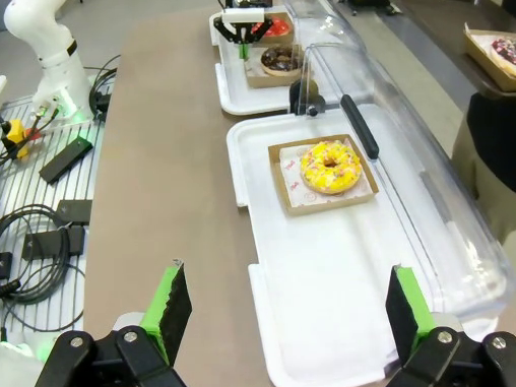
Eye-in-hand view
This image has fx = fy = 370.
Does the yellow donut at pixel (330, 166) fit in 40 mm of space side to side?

no

